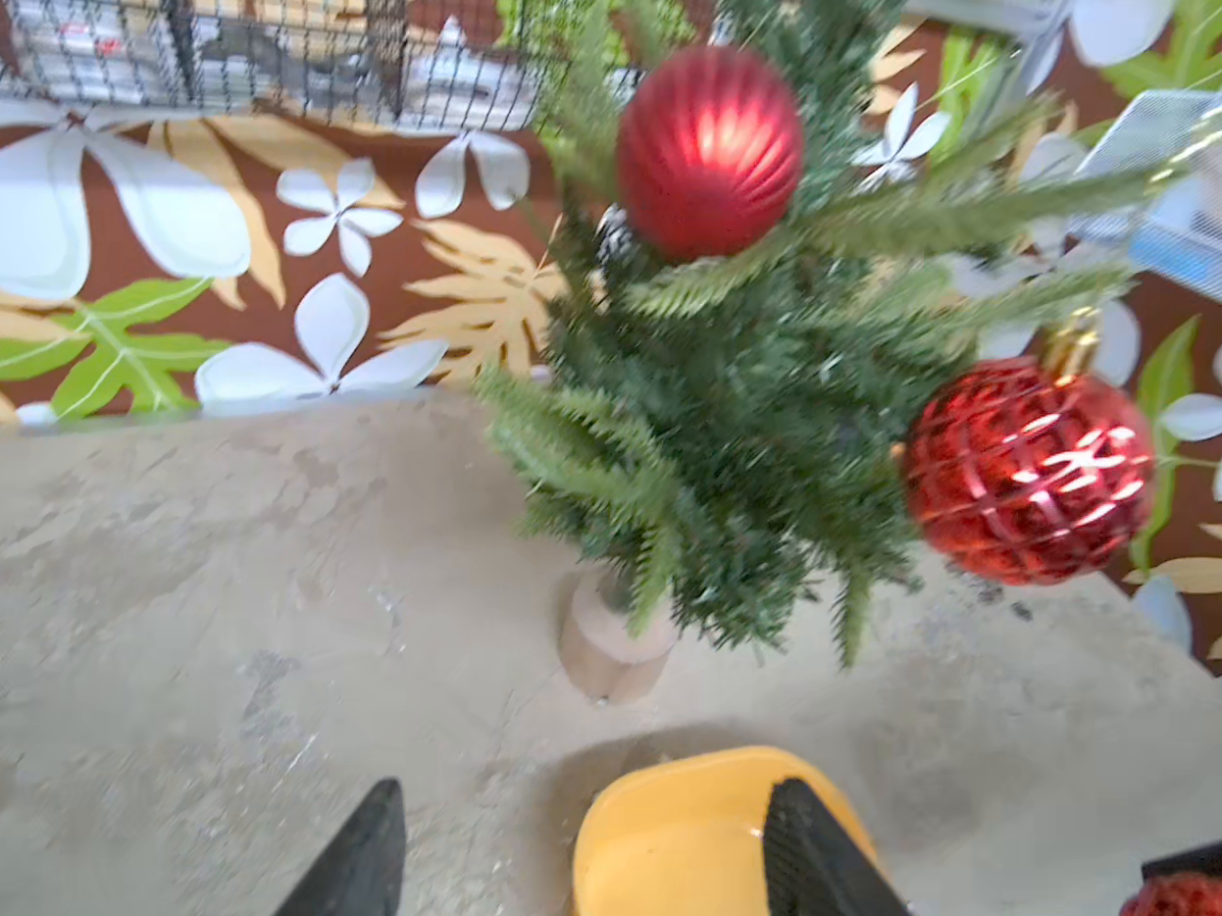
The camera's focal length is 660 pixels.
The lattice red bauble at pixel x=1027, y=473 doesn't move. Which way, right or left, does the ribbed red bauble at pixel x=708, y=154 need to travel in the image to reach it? Right
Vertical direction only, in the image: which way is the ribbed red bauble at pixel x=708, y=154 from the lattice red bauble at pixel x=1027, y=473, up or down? Up
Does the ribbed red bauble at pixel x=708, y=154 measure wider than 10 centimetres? No
